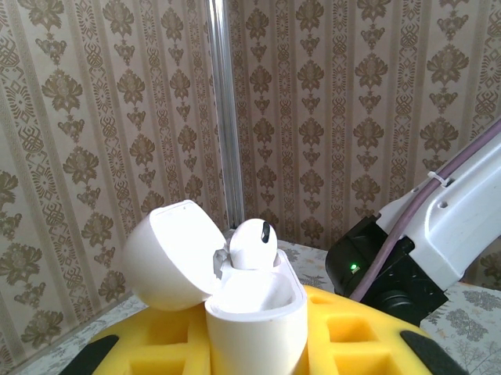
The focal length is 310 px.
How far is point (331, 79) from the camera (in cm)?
70.7
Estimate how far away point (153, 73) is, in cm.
68.6
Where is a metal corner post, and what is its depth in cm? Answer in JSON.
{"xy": [221, 66], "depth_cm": 83.4}
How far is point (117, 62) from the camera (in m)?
0.614
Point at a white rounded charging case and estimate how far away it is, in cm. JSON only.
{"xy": [256, 316], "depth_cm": 5.4}
